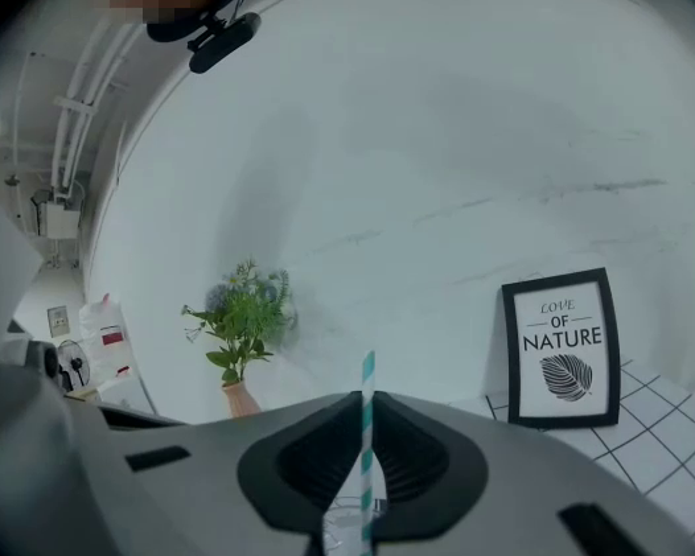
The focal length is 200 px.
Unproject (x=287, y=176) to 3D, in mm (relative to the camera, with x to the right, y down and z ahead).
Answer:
(-125, -208, 386)

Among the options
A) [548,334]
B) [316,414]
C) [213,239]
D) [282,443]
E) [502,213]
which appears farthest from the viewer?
[213,239]

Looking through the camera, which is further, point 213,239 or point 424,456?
point 213,239

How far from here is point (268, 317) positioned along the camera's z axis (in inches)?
13.31

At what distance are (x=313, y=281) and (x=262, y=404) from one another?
0.358 m

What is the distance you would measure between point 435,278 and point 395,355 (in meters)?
0.148

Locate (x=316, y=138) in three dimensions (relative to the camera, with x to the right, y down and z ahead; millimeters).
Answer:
(-66, -281, 361)

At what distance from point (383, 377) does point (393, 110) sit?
490mm

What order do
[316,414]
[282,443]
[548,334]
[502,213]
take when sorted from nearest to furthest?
[282,443]
[316,414]
[548,334]
[502,213]

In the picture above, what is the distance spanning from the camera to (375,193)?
325 millimetres

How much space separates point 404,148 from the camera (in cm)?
30.4

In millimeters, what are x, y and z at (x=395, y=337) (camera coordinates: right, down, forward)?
(81, 100, 319)

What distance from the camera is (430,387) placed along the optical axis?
0.297 meters

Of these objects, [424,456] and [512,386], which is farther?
[512,386]

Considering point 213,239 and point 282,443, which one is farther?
point 213,239

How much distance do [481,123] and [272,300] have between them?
47.8 cm

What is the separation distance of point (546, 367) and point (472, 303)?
0.144 meters

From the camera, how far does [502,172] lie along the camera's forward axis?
0.249 metres

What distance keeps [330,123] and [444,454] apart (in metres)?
0.480

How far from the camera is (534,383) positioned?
0.178 meters

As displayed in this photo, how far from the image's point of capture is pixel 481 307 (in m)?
0.269

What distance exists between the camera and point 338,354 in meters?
0.356

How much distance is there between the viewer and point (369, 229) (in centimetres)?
33.1
